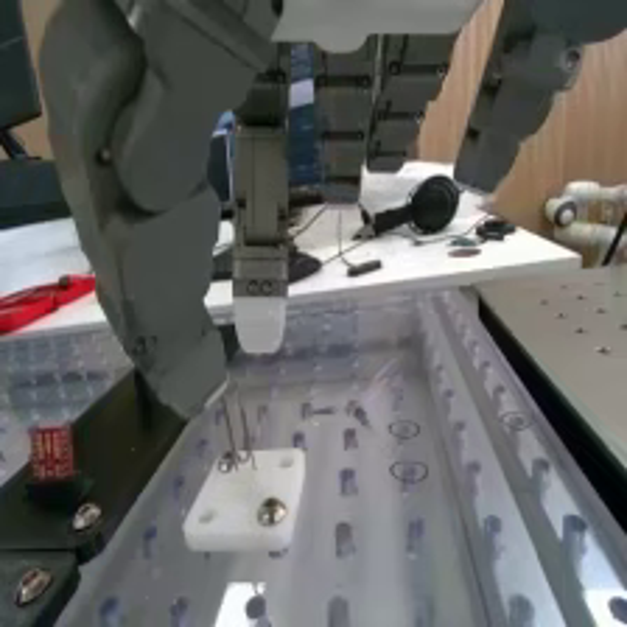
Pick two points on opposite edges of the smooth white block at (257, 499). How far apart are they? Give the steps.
Real size: about 4.0 cm
Endpoints: (197, 499), (300, 499)
Size in pixels = 300 - 197 = 103 px
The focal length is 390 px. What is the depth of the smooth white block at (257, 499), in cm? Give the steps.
Distance = focal length * real size / size in pixels = 390 * 4.0 / 103 = 15.1 cm
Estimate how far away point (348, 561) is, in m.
0.122
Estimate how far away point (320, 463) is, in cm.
16.5
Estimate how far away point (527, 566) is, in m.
0.111
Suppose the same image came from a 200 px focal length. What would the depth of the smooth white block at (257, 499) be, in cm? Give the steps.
Distance = focal length * real size / size in pixels = 200 * 4.0 / 103 = 7.8 cm
